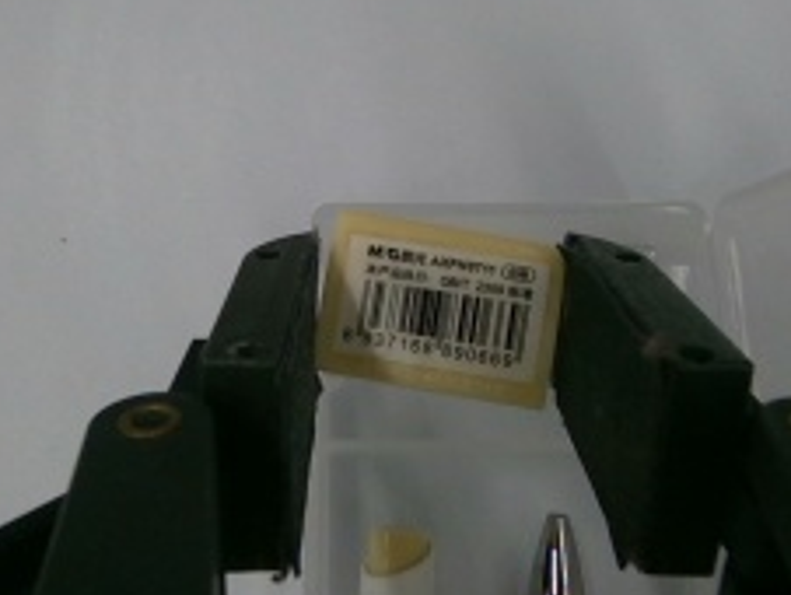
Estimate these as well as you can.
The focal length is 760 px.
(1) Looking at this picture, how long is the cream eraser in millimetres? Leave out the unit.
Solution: 27
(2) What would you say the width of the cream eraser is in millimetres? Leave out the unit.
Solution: 18
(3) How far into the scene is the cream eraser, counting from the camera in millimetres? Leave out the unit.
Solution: 86
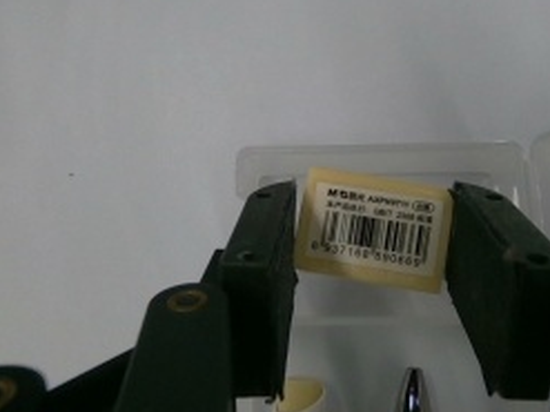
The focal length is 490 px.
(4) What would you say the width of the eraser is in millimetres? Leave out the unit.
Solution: 27
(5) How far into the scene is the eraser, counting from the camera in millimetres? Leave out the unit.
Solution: 86
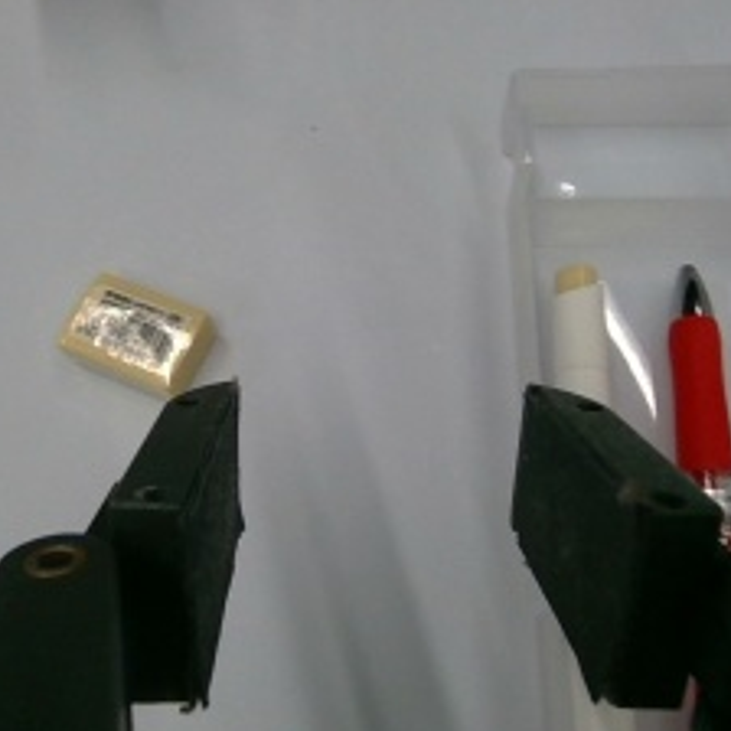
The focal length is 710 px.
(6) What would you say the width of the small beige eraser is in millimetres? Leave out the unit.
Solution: 23
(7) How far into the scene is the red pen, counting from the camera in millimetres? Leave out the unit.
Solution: 161
